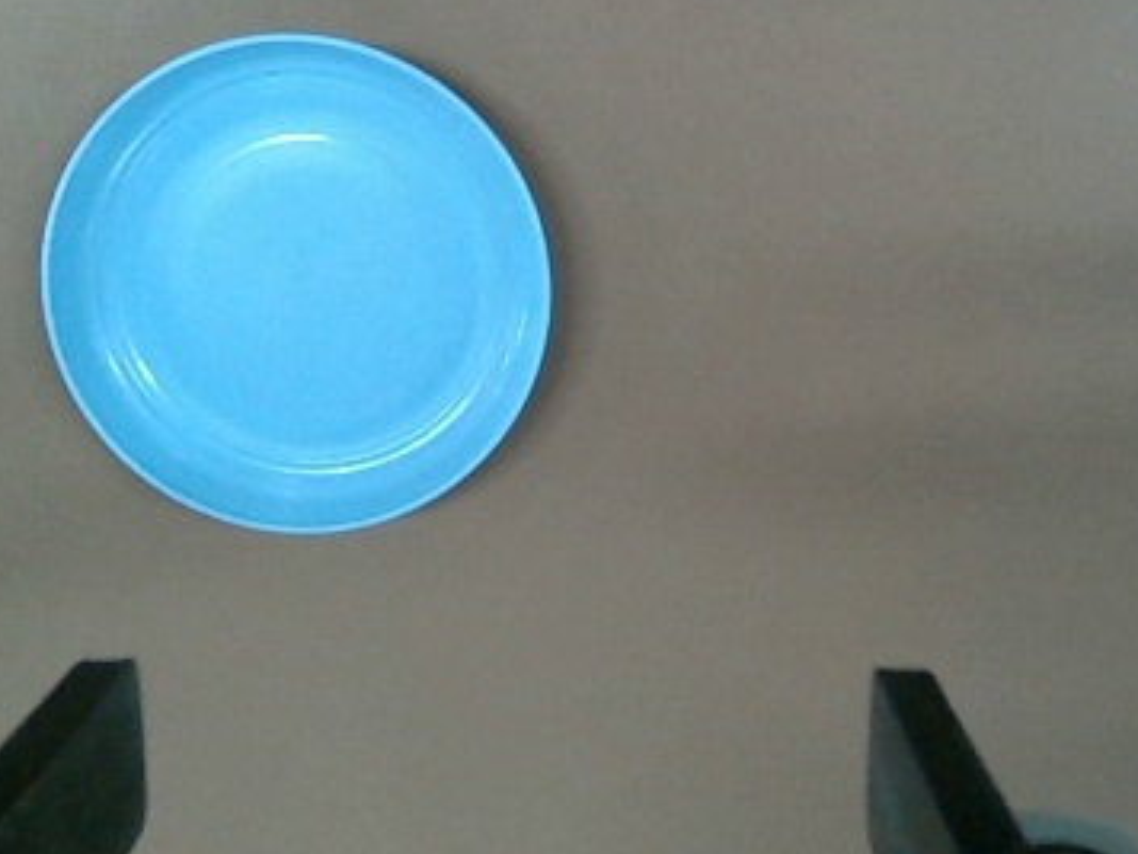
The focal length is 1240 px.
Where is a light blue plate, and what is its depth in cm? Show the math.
Position in the image: (295, 257)
Opposite edges: (43, 284), (548, 284)
Span in the image = 548 - 43 = 505 px
Physical span: about 20.1 cm
Distance from the camera = focal length * physical span / span in the image = 1240 * 20.1 / 505 = 49.4 cm
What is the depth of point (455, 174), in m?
0.497
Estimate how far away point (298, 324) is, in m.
0.509
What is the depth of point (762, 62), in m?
0.496
